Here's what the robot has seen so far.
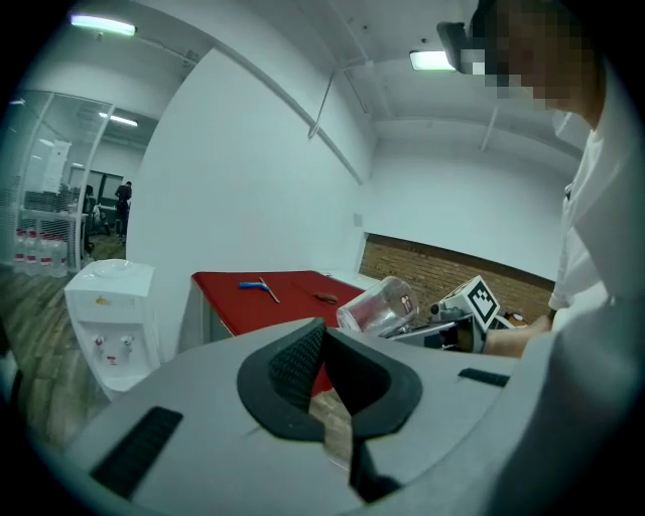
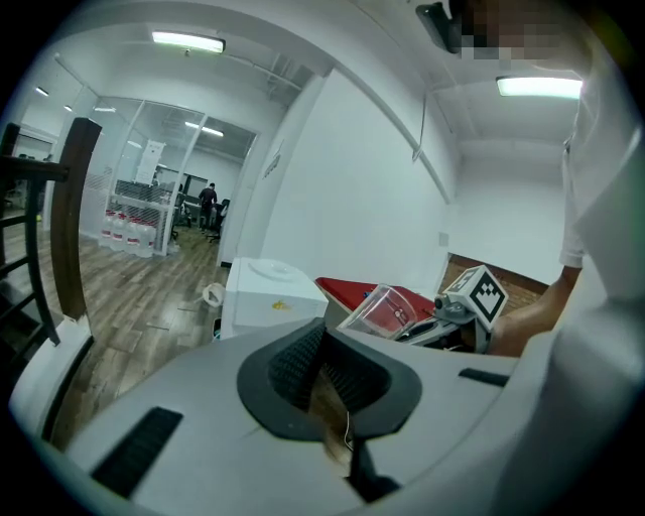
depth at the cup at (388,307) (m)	0.185
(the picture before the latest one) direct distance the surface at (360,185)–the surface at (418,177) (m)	0.917
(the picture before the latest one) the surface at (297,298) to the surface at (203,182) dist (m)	0.873
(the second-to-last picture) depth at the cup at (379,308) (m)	0.182
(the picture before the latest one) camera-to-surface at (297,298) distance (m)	0.859
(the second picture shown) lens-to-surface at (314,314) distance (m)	0.436
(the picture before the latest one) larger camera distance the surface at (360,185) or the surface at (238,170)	surface at (360,185)
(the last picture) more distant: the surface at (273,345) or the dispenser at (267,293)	dispenser at (267,293)
